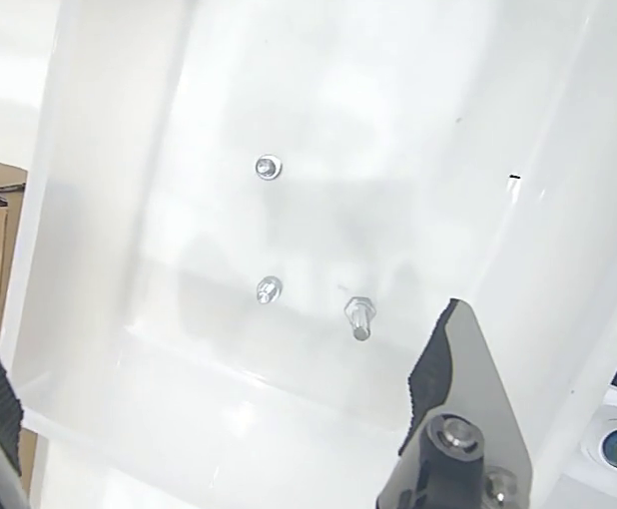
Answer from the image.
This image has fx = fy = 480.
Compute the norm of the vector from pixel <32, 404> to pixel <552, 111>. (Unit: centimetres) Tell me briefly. About 26.3 cm.
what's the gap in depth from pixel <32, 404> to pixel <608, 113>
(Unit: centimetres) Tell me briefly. That's about 5.4 cm.
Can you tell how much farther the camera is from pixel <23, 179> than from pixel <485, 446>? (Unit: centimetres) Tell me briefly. 13.4 cm farther.
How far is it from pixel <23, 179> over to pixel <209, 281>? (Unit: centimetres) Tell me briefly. Roughly 11.5 cm in a straight line.
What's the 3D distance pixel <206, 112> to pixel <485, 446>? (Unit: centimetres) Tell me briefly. It's about 20.7 cm.
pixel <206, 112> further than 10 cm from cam yes
